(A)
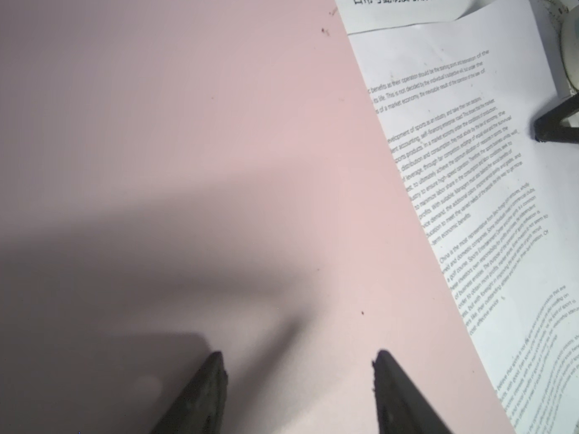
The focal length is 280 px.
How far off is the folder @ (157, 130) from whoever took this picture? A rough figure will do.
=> around 9 cm
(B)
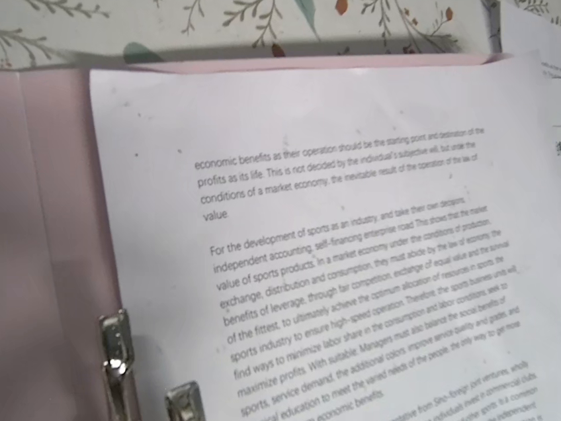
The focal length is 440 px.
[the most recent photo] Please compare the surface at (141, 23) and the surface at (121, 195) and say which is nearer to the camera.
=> the surface at (121, 195)
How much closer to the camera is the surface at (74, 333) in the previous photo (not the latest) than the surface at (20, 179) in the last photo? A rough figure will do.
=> 4 cm
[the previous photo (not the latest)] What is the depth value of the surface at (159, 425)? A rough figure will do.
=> around 7 cm
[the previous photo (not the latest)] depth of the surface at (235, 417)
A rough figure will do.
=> around 10 cm
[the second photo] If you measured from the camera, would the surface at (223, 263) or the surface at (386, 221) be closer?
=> the surface at (223, 263)
